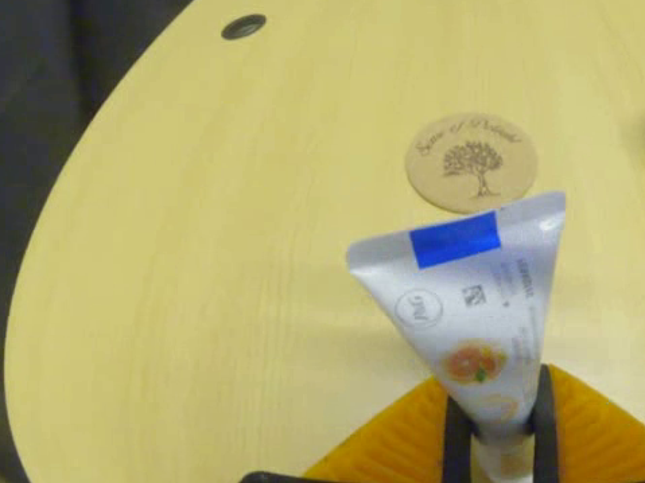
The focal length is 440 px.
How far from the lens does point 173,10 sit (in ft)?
2.32

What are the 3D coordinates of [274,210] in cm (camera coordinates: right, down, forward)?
(-3.5, -2.4, 30.9)

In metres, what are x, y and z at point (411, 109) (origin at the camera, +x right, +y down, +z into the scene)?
(0.066, -0.117, 0.319)

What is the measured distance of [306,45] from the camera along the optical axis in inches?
16.03

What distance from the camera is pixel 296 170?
0.32 meters

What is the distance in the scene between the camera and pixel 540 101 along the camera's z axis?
0.954ft

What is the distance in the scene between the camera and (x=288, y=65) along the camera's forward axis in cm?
39.5

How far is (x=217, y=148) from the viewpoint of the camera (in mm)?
359

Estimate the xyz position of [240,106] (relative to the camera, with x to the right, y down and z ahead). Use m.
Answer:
(-0.083, -0.133, 0.379)

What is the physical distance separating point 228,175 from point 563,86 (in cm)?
28.9

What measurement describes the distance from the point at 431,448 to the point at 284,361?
166 mm

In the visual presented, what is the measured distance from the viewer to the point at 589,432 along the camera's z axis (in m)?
0.09

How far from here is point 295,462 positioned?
0.23m

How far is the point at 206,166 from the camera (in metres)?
0.35

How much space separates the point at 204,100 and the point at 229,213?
161 mm

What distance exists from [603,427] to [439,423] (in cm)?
4.6

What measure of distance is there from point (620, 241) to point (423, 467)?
0.22 meters

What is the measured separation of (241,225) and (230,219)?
0.01 m
